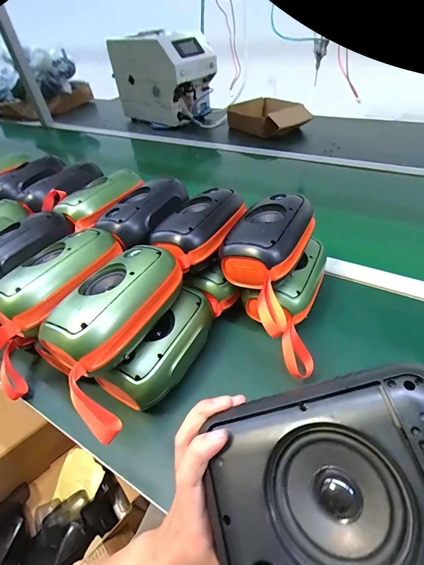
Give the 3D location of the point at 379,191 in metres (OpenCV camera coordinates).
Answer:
(0.599, -0.326, 1.048)

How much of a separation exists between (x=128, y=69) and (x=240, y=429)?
1.221 metres

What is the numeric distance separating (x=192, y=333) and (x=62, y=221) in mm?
261

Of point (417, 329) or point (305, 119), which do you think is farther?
point (305, 119)

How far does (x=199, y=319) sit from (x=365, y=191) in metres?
0.966

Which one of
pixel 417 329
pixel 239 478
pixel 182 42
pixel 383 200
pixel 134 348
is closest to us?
pixel 239 478

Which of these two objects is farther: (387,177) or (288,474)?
(387,177)

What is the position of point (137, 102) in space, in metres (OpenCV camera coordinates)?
(-0.281, -0.682, 1.109)

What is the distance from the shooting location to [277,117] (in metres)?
0.903

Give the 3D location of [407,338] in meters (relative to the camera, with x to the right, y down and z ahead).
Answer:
(0.262, 0.075, 0.392)

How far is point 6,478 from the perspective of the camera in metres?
0.844

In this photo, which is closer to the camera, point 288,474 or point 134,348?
point 288,474

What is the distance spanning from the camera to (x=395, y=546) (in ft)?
0.493

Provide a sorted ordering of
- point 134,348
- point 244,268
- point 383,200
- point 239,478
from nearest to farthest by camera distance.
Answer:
point 239,478, point 134,348, point 244,268, point 383,200

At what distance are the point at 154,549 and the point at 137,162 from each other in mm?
1362

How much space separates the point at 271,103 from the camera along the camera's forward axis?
3.540 feet

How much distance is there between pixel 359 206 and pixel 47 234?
1.059 m

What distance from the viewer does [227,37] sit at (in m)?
1.036

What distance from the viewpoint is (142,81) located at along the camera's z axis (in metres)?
1.027

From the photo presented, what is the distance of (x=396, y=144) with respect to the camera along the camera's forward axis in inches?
41.52

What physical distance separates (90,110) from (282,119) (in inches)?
38.05

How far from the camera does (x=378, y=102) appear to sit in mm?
1707

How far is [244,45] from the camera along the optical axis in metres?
0.998
